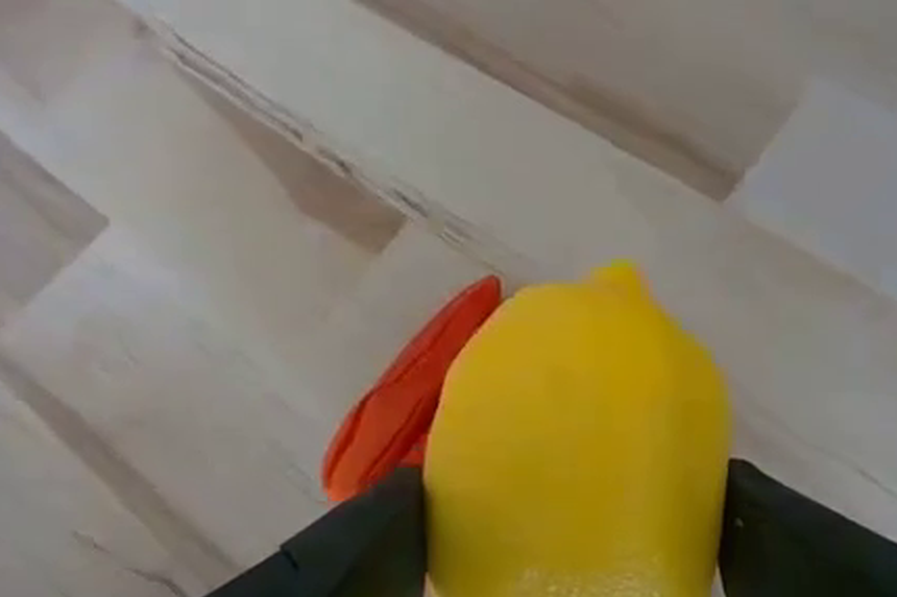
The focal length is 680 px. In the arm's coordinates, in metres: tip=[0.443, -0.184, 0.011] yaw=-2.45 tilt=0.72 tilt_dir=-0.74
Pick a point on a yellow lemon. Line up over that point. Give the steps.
Yellow lemon: pixel (583, 431)
Going straight down, the gripper lands at: (578, 499)
Gap right in the image ≈ 0.002 m
Gap up in the image ≈ 0.004 m
Image right, in the arm's axes = (cos(yaw), sin(yaw)) = (cos(-2.45), sin(-2.45)) = (-0.770, -0.638)
Image up, in the arm's axes = (-sin(yaw), cos(yaw)) = (0.638, -0.770)
Move = gap right × image right + gap up × image up = 0.002 × (-0.770, -0.638) + 0.004 × (0.638, -0.770) = (0.001, -0.004) m
Goal = tip + move = (0.443, -0.184) + (0.001, -0.004) = (0.444, -0.188) m
Distance to move = √(0.001² + (-0.004)²) = 0.004 m
Lined up before moving (within 0.02 m)? 0.004 < 0.02, so yes
